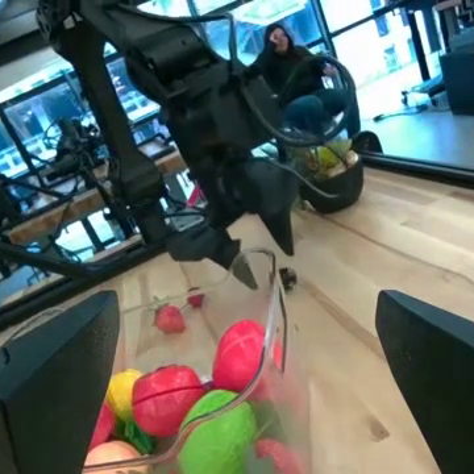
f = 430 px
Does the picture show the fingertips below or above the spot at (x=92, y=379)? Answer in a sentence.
The fingertips appear above the spot at (x=92, y=379) in the picture.

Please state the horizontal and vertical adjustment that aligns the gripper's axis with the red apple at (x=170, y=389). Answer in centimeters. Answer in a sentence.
The sideways and vertical offset from the gripper's axis to the red apple at (x=170, y=389) is 4.6 centimeters to the left and 15.7 centimeters down.

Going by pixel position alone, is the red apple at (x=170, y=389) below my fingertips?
Yes.

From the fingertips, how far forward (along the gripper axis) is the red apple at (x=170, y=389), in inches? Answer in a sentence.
The forward offset of the red apple at (x=170, y=389) from the gripper's fingertips along the approach axis is 6.2 inches.

